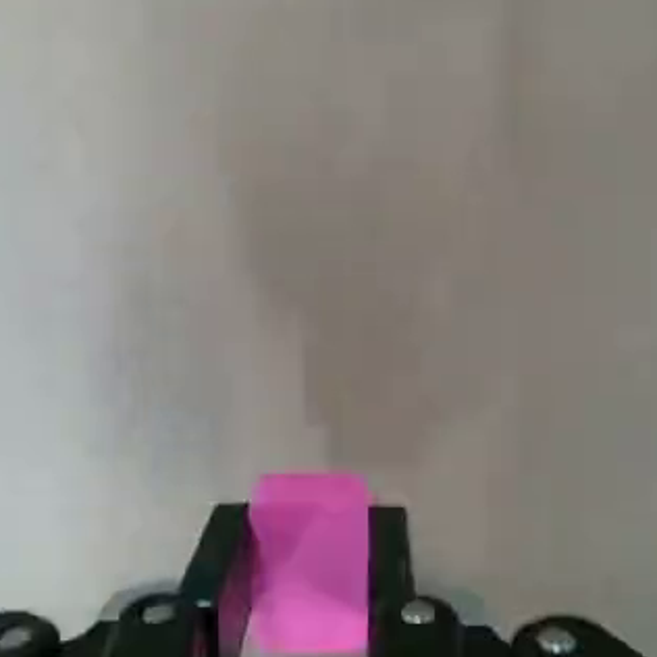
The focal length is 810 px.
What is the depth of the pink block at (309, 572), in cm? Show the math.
True span ≈ 3.3 cm
Edges: (309, 475), (309, 653)
Span in pixels = 653 − 475 = 178 px
Distance from the camera = focal length × true span ÷ span in pixels = 810 × 3.3 ÷ 178 = 15.0 cm
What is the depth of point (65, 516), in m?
0.206
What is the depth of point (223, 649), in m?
0.121
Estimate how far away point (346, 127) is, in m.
0.182
